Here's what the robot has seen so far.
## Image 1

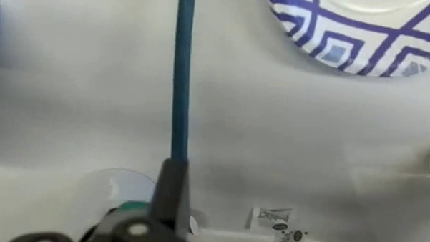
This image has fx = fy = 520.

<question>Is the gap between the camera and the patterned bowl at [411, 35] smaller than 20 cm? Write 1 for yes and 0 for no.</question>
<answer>0</answer>
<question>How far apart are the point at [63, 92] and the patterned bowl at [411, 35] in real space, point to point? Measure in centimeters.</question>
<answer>22.8</answer>
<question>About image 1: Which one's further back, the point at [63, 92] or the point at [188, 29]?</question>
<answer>point at [63, 92]</answer>
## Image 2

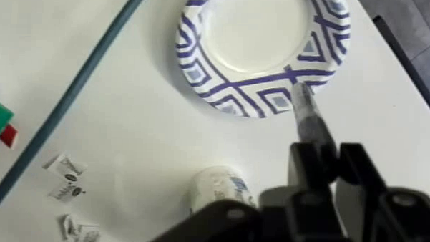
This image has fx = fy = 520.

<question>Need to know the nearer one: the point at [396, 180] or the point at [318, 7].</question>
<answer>point at [318, 7]</answer>
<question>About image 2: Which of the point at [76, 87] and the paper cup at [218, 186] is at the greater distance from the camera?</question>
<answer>paper cup at [218, 186]</answer>
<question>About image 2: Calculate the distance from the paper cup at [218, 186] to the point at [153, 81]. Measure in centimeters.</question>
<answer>12.5</answer>
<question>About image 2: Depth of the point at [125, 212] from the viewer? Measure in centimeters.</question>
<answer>57.3</answer>
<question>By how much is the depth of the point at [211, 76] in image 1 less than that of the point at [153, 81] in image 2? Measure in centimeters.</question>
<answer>13.9</answer>
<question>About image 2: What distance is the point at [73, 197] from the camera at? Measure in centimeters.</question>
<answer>54.9</answer>
